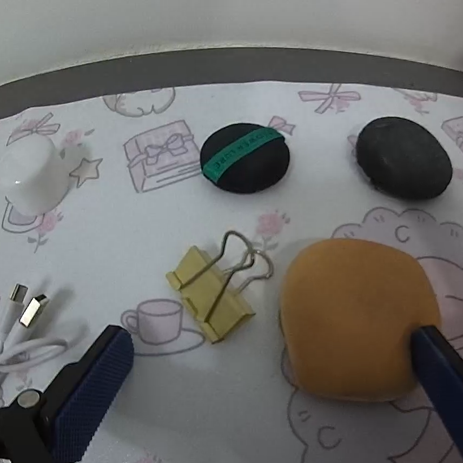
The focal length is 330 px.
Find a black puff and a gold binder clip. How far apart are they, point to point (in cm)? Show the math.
Black puff: at (400, 155), depth: about 14.9 cm
Gold binder clip: at (217, 306), depth: about 11.3 cm
Gap in the image plane: about 10.2 cm
Depth gap = 14.9 - 11.3 = 3.6 cm
Total distance = sqrt(gap in the image plane^2 + depth gap^2) = sqrt(10.2^2 + 3.6^2) = 10.8 cm
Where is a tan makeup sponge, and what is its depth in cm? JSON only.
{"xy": [352, 299], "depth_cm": 10.6}
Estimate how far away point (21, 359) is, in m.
0.099
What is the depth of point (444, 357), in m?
0.082
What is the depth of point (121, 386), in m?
0.101
